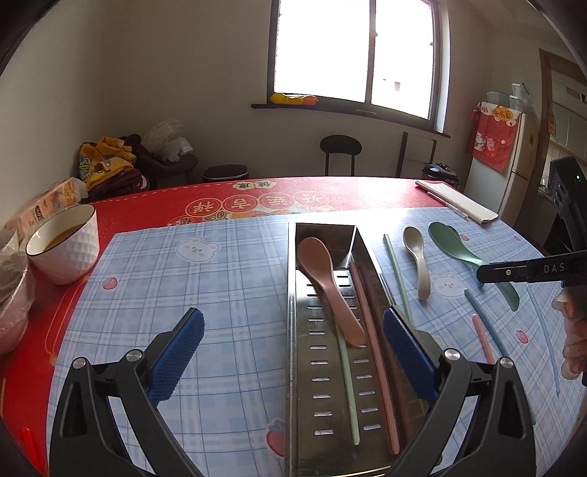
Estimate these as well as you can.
Question: Depth of the pink spoon at (x=327, y=286) from the viewer?
A. 46.5 centimeters B. 22.8 centimeters
Answer: B

Question: Depth of pixel (x=312, y=60) from the viewer?
A. 158.6 centimeters B. 104.8 centimeters
Answer: B

Question: Depth of pixel (x=363, y=367) from the viewer?
A. 7.9 centimeters B. 16.8 centimeters
Answer: B

Question: Depth of pixel (x=298, y=311) from the viewer?
A. 5.9 centimeters B. 22.1 centimeters C. 11.4 centimeters D. 3.0 centimeters
Answer: B

Question: Depth of pixel (x=477, y=168) from the viewer?
A. 1308.1 centimeters B. 614.6 centimeters C. 288.8 centimeters D. 135.7 centimeters
Answer: D

Question: Depth of the steel tray at (x=294, y=367) from the viewer?
A. 24.1 centimeters B. 13.2 centimeters C. 7.3 centimeters D. 4.0 centimeters
Answer: B

Question: Which one is farther, camera-wise: pixel (x=476, y=226) or pixel (x=347, y=142)?
A. pixel (x=476, y=226) B. pixel (x=347, y=142)
Answer: B

